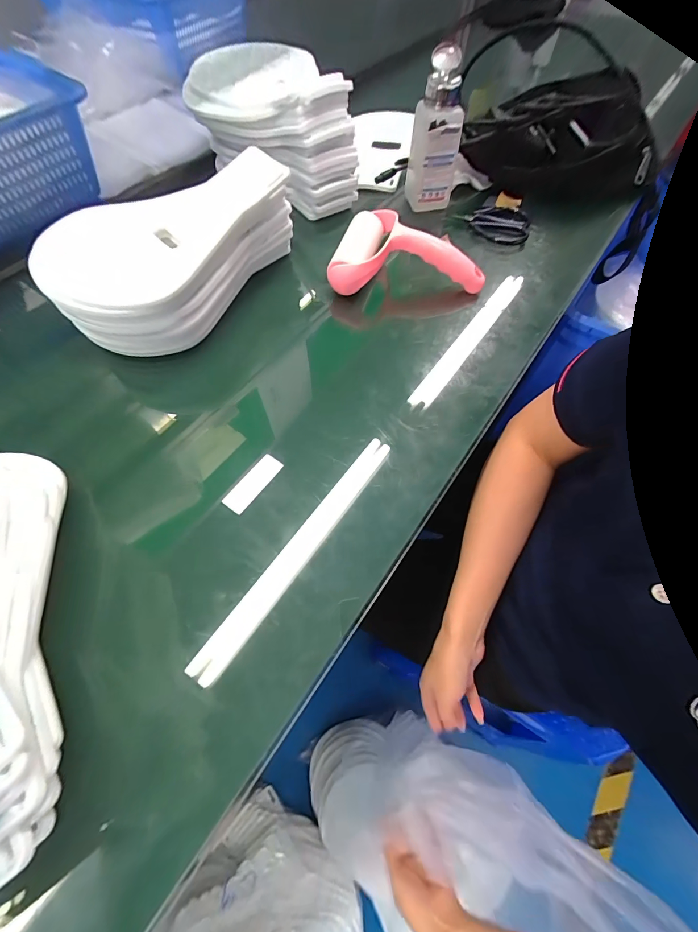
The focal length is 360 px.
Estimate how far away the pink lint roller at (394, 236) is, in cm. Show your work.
Edges: (326, 276), (484, 274)
True size ~ 18.6 cm
Size in the image = sqrt((484 - 326)**2 + (276 - 274)**2) = 158 px
Depth = focal length * true size / size in the image = 360 * 18.6 / 158 = 42.4 cm
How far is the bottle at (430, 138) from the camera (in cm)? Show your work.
Edges: (451, 41), (424, 212)
True size ~ 22.0 cm
Size in the image = sqrt((451 - 424)**2 + (212 - 41)**2) = 173 px
Depth = focal length * true size / size in the image = 360 * 22.0 / 173 = 45.8 cm
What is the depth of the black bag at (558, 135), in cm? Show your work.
Edges: (460, 141), (654, 141)
True size ~ 26.7 cm
Size in the image = 654 - 460 = 194 px
Depth = focal length * true size / size in the image = 360 * 26.7 / 194 = 49.5 cm
